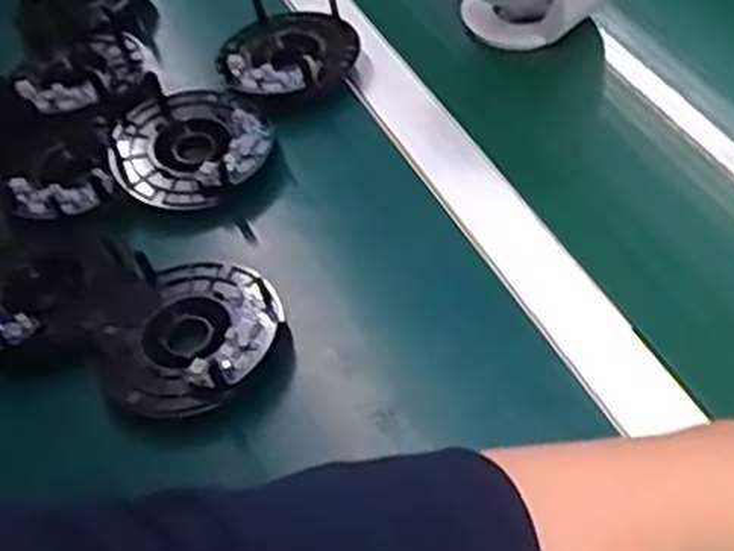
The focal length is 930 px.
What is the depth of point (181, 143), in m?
0.607
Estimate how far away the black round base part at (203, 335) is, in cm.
51.1
